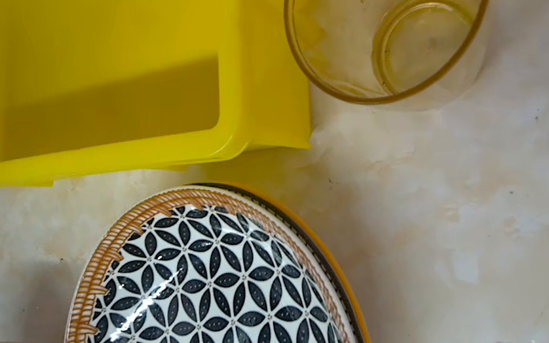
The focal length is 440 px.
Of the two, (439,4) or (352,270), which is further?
(352,270)

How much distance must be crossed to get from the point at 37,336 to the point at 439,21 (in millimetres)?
412

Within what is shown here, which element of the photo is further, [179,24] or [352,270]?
[179,24]

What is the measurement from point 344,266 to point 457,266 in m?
0.07

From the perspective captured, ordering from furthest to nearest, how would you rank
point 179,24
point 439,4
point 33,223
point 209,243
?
point 33,223 > point 179,24 > point 209,243 > point 439,4

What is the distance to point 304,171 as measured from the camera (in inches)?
11.21

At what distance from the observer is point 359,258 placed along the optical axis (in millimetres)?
263

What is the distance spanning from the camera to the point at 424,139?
24.1 cm

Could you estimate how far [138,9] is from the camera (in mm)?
361

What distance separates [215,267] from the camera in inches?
11.50

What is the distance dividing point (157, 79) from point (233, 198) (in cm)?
14.9

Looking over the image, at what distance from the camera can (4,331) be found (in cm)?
44.8

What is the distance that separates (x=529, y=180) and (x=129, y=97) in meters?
0.29

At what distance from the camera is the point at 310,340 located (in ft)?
0.83

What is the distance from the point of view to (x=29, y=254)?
0.43 metres

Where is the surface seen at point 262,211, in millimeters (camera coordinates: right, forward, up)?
(-6, 233, -18)

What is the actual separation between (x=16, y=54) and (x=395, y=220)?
1.329 ft

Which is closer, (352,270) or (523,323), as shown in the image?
(523,323)

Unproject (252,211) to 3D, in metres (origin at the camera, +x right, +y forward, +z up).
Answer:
(-0.011, 0.239, -0.018)

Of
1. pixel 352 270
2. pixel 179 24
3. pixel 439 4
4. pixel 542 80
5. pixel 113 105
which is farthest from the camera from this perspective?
pixel 113 105

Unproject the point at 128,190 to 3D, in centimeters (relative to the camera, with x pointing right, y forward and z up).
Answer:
(-11.6, 36.9, -1.2)

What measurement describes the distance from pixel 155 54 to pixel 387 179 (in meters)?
0.21

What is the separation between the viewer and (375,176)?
258 mm
